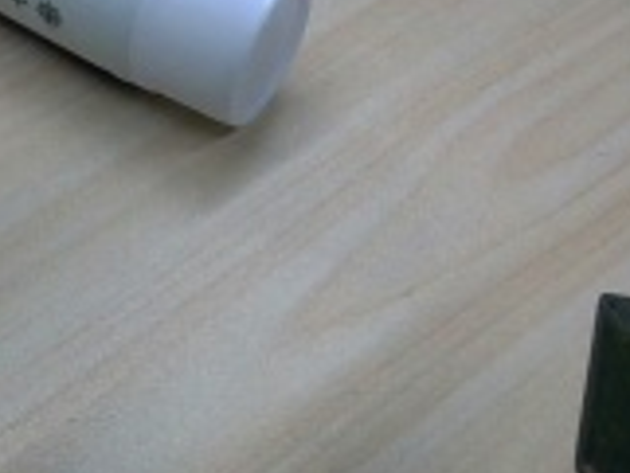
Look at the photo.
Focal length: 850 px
For point <538, 170> versus point <424, 353>, closer to the camera is point <424, 353>.
The straight-line distance between point <111, 68> and point <538, 170> is 3.0 inches.
Along the camera's viewing axis, point <111, 68> is 5.5 inches out.
The estimated depth of point <436, 44> from the camera is 6.7 inches.
As the crow flies, point <178, 252> to point <424, 353> is 1.7 inches.
The distance of point <264, 166> from point <436, 44> is about 1.8 inches.
